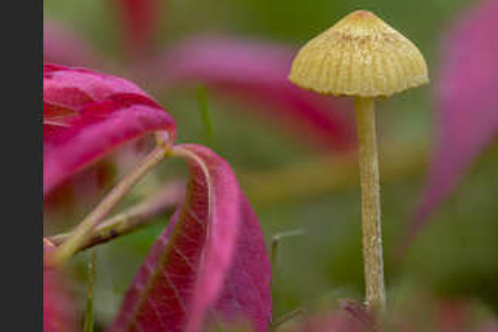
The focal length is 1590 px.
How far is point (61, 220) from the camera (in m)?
0.352
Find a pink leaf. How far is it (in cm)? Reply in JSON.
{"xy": [191, 278], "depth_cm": 25.3}
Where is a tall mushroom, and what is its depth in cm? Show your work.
Position in the image: (364, 79)
Opposite edges: (354, 11), (379, 311)
Apparent span = √((379 - 354)² + (311 - 11)²) = 301 px
True span ≈ 4.6 cm
Depth = focal length · true span / apparent span = 1590 · 4.6 / 301 = 24.3 cm
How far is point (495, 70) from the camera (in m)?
0.310
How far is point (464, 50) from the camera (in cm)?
31.3
